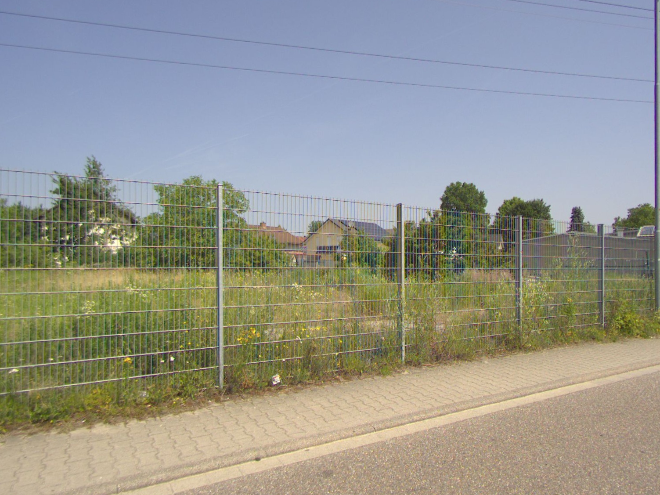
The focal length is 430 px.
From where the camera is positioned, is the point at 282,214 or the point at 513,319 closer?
the point at 282,214

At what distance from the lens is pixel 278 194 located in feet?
16.3

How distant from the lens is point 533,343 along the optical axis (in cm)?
696

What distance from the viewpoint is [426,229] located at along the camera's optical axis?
17.4 meters

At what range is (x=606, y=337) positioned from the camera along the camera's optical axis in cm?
783

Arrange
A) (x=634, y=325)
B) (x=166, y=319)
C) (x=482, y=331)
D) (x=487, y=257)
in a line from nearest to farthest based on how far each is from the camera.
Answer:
1. (x=166, y=319)
2. (x=482, y=331)
3. (x=634, y=325)
4. (x=487, y=257)

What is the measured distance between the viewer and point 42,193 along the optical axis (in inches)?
146

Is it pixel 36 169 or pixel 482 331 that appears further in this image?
pixel 482 331

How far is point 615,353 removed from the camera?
6.63 meters

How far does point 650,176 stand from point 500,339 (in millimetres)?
5457

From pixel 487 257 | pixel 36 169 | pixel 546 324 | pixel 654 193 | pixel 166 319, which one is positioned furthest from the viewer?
pixel 487 257

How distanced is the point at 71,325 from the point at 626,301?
976 cm

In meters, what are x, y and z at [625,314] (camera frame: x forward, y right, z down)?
(8.52, 5.81, 1.26)

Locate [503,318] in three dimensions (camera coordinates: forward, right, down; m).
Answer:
(8.26, 3.31, 1.29)

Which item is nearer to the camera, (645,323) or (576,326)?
(576,326)

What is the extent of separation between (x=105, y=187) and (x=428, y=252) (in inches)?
1418

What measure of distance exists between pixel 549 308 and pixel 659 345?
175cm

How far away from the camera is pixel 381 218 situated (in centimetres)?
567

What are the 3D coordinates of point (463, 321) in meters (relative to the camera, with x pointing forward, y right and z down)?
(7.86, 2.42, 1.29)

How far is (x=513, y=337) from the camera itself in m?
6.95

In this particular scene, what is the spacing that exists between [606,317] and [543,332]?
207cm

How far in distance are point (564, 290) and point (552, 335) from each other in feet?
3.62

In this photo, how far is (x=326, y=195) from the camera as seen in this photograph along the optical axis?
17.0ft
